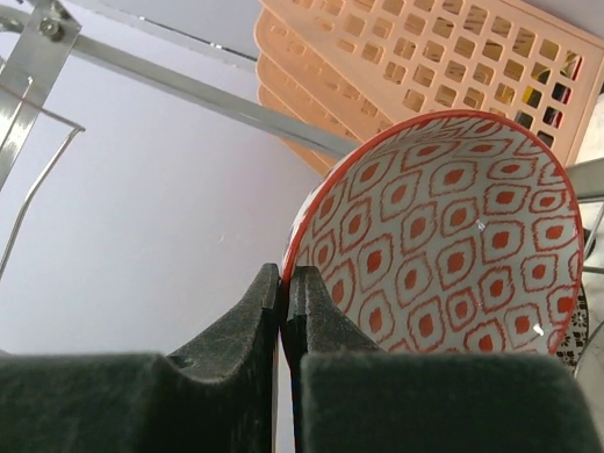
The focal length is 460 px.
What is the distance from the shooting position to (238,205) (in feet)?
2.190

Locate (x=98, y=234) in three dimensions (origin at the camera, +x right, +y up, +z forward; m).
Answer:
(-0.289, -0.011, 0.650)

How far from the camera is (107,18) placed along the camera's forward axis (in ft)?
2.228

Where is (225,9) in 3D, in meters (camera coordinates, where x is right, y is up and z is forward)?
(-0.098, 0.278, 0.580)

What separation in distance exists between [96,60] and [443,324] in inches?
9.90

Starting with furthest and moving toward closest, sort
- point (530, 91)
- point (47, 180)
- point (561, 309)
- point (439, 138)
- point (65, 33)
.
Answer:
point (47, 180) → point (530, 91) → point (65, 33) → point (561, 309) → point (439, 138)

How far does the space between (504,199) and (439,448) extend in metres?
0.162

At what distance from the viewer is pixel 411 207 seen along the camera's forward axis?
0.170 meters

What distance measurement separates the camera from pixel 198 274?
0.657 metres

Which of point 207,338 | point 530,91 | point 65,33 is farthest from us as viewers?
point 530,91

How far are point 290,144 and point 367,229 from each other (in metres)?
0.492

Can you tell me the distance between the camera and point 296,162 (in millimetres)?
679

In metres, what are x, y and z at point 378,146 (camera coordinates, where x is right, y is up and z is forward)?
(0.024, 0.025, 0.146)

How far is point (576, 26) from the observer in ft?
1.136

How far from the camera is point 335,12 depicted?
0.337 m

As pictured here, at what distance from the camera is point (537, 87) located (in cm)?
34.1

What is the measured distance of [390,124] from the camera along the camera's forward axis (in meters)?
0.409

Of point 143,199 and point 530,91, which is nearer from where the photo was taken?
point 530,91

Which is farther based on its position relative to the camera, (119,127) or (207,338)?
(119,127)

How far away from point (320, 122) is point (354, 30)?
15.6 cm

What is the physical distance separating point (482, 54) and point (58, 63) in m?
0.290

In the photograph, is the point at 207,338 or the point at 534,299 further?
the point at 534,299

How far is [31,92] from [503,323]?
26.8cm
